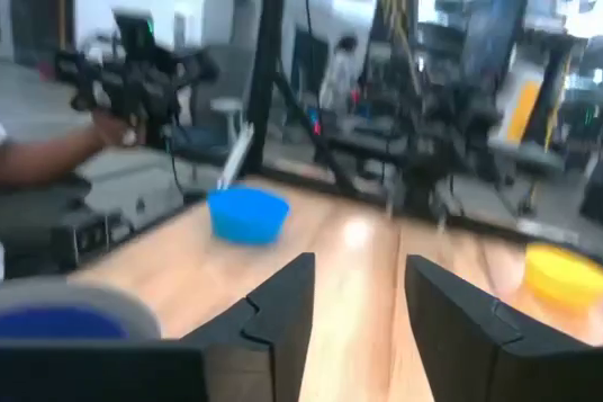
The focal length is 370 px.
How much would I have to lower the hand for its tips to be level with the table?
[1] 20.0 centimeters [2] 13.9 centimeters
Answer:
[1] 20.0 centimeters
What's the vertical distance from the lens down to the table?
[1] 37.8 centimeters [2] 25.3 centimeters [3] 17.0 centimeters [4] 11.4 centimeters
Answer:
[2] 25.3 centimeters
